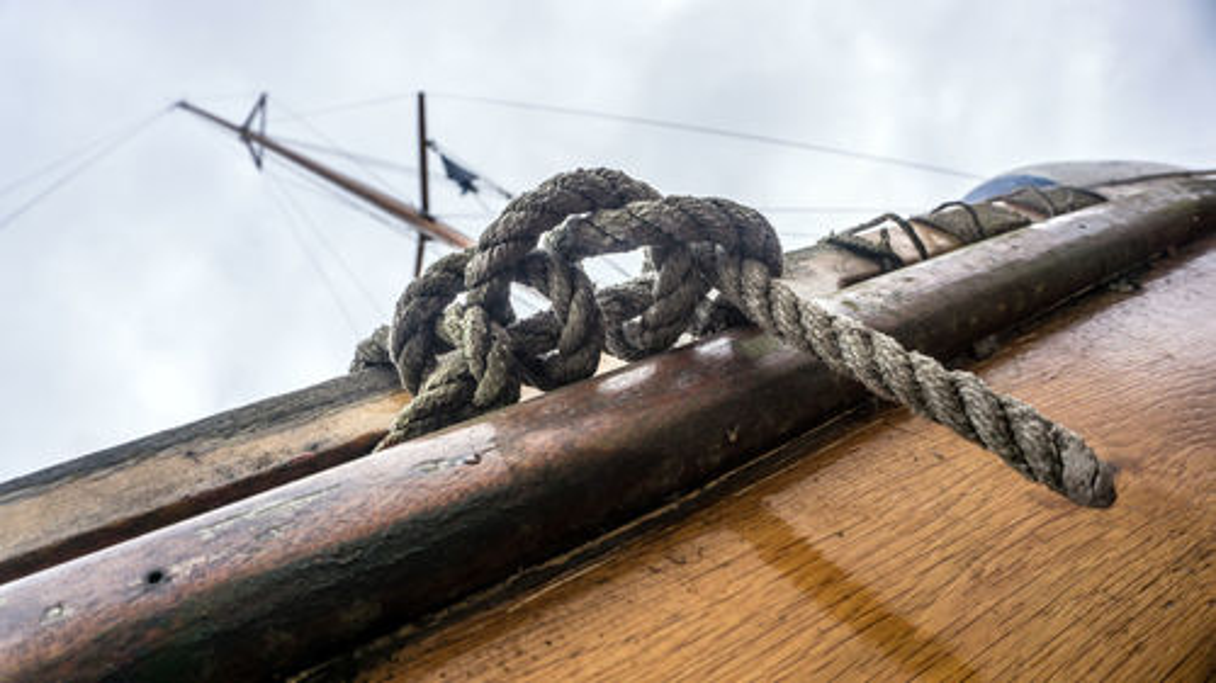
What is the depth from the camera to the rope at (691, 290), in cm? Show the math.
Edge pixels: (351, 366), (1046, 419)
Physical size parallel to the image plane ≈ 28.7 cm
Size in pixels = √((1046 - 351)² + (419 - 366)²) = 697 px
Focal length ≈ 1210 px
Distance = focal length × physical size / size in pixels = 1210 × 28.7 / 697 = 49.8 cm
